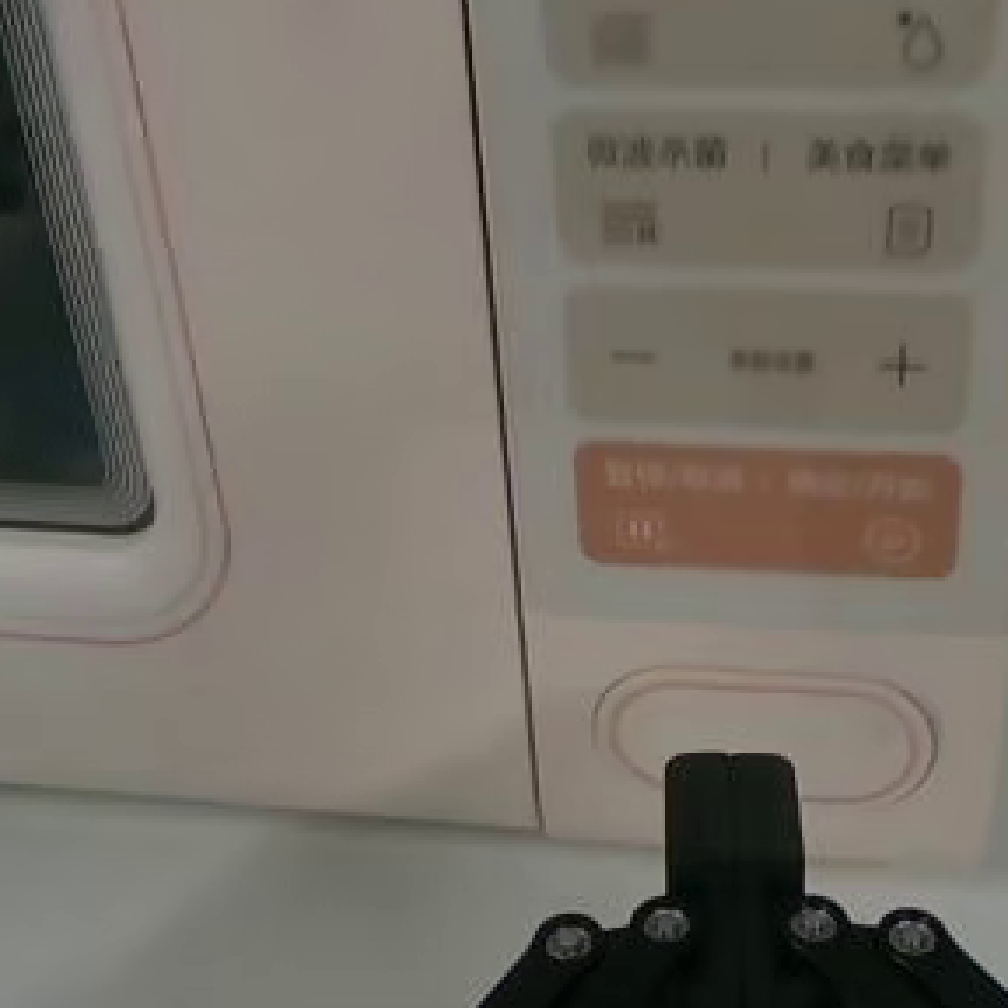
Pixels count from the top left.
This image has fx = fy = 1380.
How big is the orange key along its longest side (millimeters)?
58
